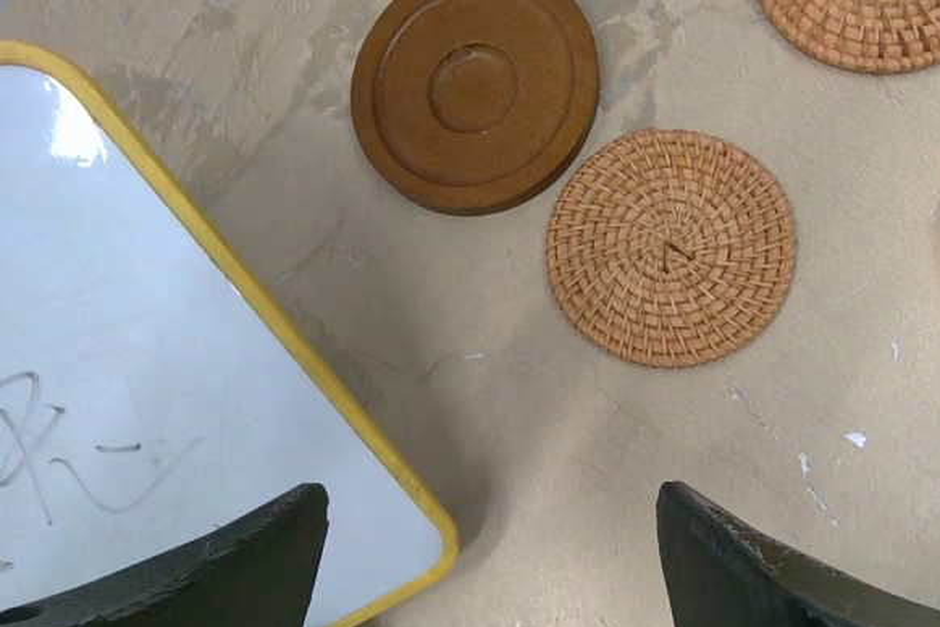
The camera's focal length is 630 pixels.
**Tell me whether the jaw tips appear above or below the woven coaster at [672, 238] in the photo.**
Below.

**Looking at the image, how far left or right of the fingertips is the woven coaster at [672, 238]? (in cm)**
Right: 6.9 cm.

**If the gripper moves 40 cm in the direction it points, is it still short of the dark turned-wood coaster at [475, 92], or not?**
Nope.

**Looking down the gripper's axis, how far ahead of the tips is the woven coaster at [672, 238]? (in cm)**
13.6 cm.

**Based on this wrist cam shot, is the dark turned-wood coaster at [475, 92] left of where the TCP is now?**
Yep.

